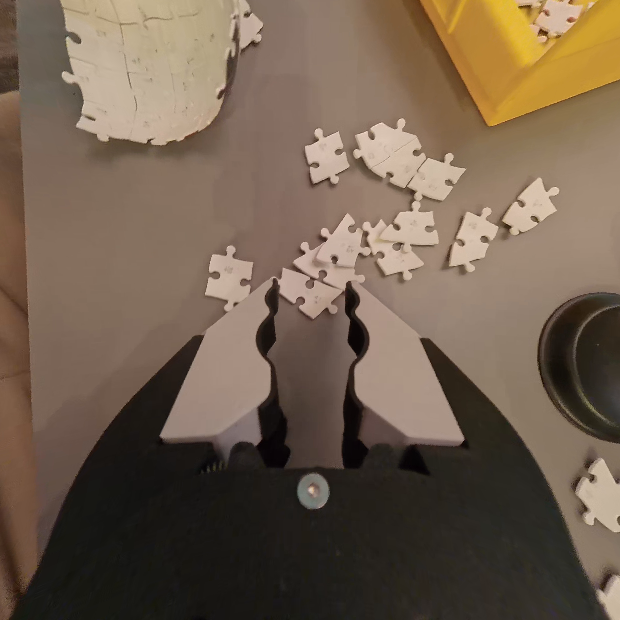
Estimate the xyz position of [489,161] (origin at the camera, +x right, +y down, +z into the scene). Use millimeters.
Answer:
(126, -104, 184)

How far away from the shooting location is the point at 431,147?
18.5 cm

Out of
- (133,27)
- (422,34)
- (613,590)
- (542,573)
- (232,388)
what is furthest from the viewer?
(422,34)

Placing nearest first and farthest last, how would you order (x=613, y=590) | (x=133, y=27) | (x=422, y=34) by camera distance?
1. (x=613, y=590)
2. (x=133, y=27)
3. (x=422, y=34)

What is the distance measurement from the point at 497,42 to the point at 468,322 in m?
0.156

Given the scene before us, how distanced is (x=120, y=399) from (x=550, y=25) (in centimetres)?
39.1

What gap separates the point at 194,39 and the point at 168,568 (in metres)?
0.260

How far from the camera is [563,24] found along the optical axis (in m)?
0.191

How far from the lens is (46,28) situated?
7.66 inches

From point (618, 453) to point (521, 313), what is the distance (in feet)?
0.321

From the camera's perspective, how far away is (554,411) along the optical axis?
162 millimetres

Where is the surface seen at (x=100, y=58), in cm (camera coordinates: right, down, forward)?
(-13.6, -16.4, 17.3)

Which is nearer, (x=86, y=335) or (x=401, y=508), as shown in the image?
(x=401, y=508)

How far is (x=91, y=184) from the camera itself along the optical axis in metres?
0.179

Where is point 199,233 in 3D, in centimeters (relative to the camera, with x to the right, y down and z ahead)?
(-7.3, -5.1, 17.6)

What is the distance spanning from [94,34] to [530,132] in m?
0.298

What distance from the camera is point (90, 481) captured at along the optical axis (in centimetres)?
5.4

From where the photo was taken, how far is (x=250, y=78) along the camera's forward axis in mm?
191

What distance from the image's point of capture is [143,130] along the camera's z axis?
178 mm

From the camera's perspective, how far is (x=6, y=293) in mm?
184

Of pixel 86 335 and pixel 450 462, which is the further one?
pixel 86 335

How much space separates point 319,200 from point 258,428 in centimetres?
15.3

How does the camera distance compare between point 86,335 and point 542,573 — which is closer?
point 542,573
